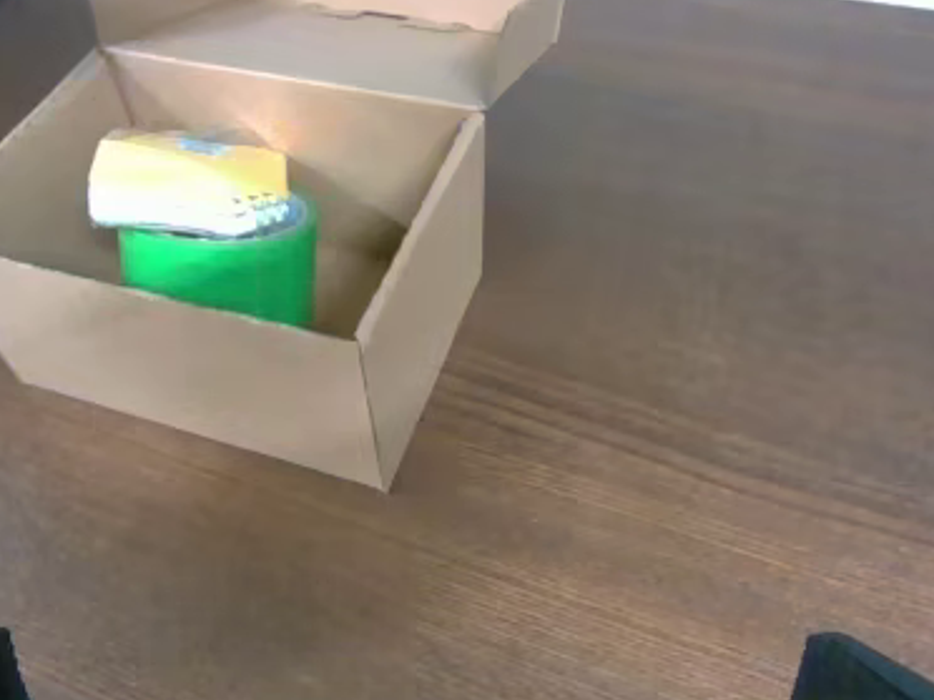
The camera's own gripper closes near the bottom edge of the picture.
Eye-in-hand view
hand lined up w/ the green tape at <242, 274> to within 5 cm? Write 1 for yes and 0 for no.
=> 0
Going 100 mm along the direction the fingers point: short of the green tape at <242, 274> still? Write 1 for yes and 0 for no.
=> 1
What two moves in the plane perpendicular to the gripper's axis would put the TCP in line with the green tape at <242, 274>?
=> 7.3 cm left, then 3.6 cm down
